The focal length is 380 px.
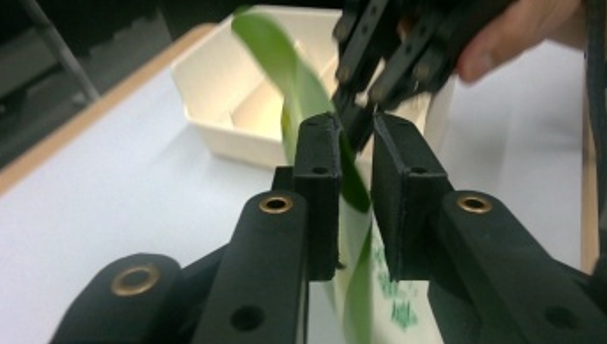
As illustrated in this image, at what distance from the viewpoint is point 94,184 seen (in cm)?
39.5

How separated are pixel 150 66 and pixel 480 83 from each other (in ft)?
1.568

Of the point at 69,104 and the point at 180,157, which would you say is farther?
the point at 69,104

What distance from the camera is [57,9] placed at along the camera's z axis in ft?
6.659

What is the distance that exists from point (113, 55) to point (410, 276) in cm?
248.5

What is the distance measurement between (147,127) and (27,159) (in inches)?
6.09

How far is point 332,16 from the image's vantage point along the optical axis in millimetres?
364

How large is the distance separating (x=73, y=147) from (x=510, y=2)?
454 millimetres

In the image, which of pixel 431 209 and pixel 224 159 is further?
pixel 224 159

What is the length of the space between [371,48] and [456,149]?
0.187 meters

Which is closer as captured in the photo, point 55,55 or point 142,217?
point 142,217

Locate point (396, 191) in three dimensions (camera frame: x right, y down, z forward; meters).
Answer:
(0.021, 0.004, 0.084)

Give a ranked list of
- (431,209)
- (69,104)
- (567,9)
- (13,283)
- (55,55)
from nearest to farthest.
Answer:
(431,209)
(567,9)
(13,283)
(55,55)
(69,104)

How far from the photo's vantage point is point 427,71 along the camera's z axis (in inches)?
6.41

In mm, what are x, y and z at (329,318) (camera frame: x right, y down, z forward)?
(17, 96, 253)

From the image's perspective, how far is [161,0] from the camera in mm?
1486

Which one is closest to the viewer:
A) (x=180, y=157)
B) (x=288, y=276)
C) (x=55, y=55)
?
(x=288, y=276)

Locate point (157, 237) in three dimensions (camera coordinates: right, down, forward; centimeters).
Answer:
(-12.1, 5.4, 32.9)

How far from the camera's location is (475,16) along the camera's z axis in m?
0.158

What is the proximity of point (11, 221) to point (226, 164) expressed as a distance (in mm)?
206

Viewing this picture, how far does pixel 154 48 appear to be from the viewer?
2.198 meters

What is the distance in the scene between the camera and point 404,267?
0.290ft

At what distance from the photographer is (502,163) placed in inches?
12.41
